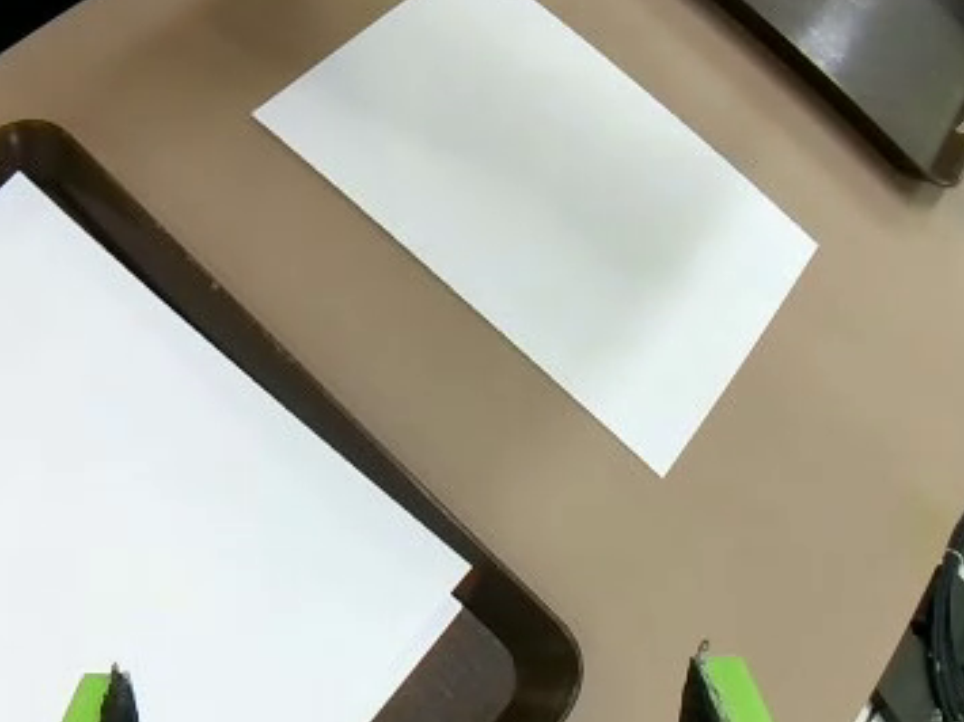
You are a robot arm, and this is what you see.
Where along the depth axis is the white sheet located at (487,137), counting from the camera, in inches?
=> Approximately 21.8 inches.
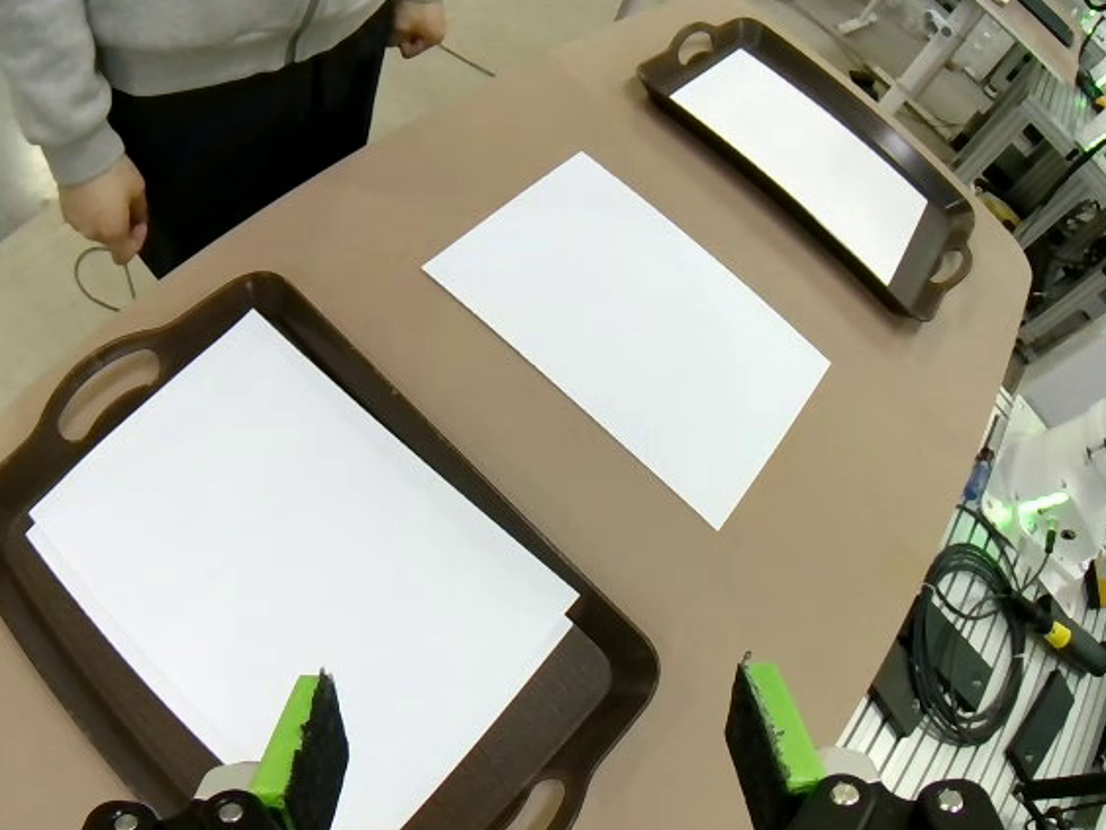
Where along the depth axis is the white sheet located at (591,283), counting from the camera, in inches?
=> Approximately 21.8 inches.
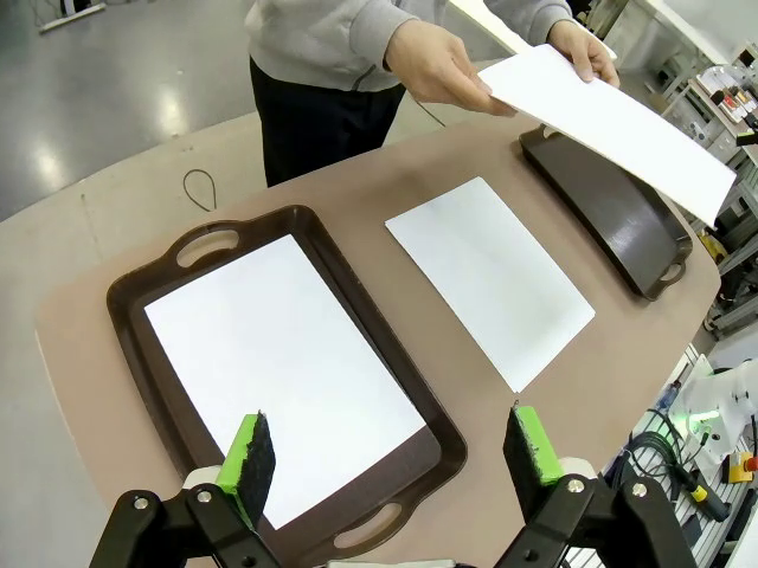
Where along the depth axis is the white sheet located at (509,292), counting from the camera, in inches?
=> Approximately 23.6 inches.
